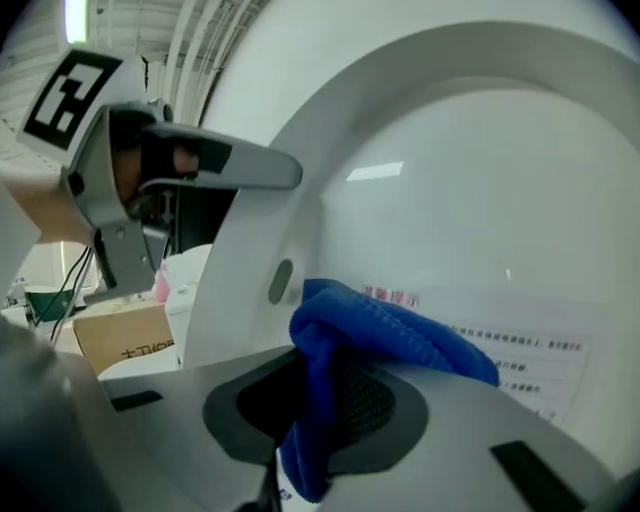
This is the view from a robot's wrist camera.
A string stretched from point column 277, row 154 to the blue cloth at column 374, row 336 would measure 132 millimetres.
From the lens, the blue cloth at column 374, row 336 is about 86 millimetres away.
The actual distance between point column 329, row 354 and point column 371, row 146 is close to 141 millimetres.
In this photo, of point column 431, row 338 and point column 251, row 113, the one closer to the camera is point column 431, row 338.
Between point column 371, row 146 and point column 420, row 171, the lens is nearest to point column 420, row 171.
In camera coordinates, point column 258, row 166 has a depth of 104 millimetres.
The camera sees point column 277, row 154 at a depth of 108 millimetres.
The z-distance from the camera to point column 329, row 354 is 90 millimetres.
